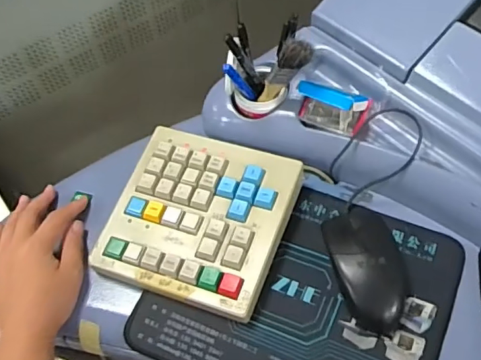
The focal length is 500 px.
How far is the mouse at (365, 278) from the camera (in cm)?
44.5
